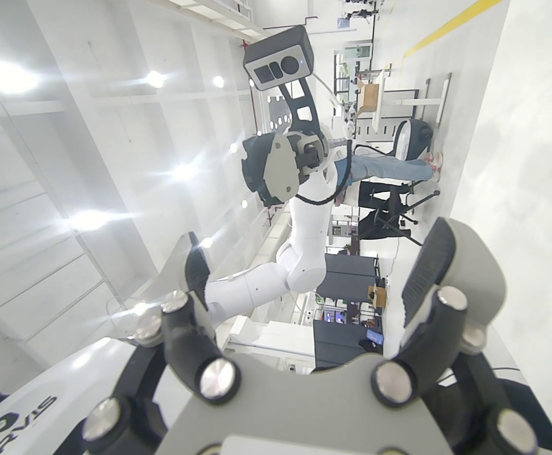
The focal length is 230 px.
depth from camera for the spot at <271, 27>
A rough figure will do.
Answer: Roughly 6.2 meters from the viewpoint.
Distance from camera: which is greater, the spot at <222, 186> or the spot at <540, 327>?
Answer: I think the spot at <222, 186>.
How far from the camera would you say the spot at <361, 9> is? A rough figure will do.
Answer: Roughly 5.3 meters.
